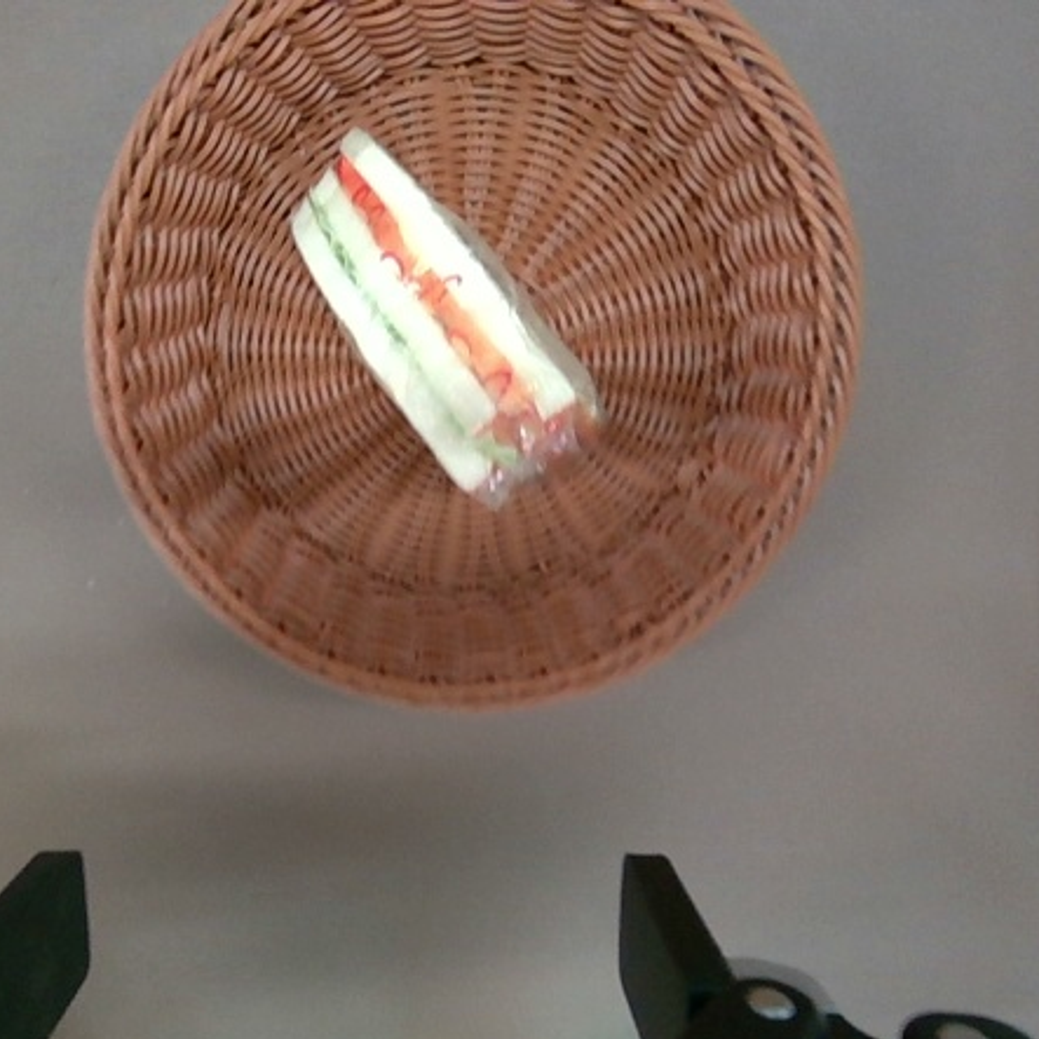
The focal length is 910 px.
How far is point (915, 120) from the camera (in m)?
0.36
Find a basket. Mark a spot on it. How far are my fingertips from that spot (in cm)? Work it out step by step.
Where the fingertips would meet: at (361, 866), depth ≈ 16.3 cm
Basket: at (627, 146), depth ≈ 35.2 cm
Forward = object depth - fingertip depth = 35.2 - 16.3 = 18.9 cm
Right of the fingertips ≈ 8.9 cm
Down from the fingertips ≈ -21.9 cm
Total distance = sqrt(forward^2 + right^2 + down^2) = sqrt(18.9^2 + 8.9^2 + (-21.9)^2) = 30.3 cm
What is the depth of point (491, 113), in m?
0.35
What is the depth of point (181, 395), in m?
0.38
